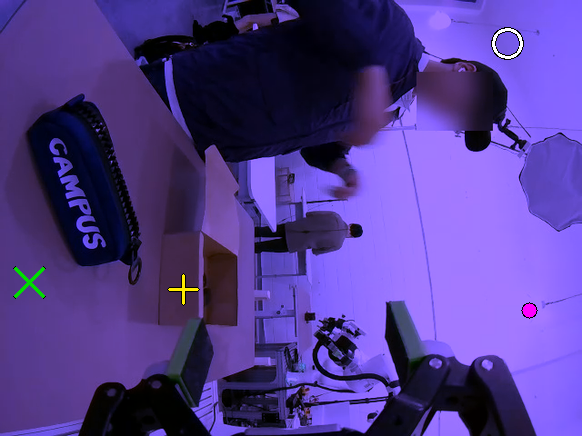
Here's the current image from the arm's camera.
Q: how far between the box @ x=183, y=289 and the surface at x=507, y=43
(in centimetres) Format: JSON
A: {"value_cm": 607.9}
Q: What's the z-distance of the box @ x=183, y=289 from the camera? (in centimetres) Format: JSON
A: {"value_cm": 58.9}
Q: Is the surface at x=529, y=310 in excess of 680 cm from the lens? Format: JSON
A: {"value": false}
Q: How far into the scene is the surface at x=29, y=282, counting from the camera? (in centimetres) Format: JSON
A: {"value_cm": 28.5}
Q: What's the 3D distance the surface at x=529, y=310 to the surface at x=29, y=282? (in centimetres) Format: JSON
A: {"value_cm": 502.0}
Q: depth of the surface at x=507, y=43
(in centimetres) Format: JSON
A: {"value_cm": 407.9}
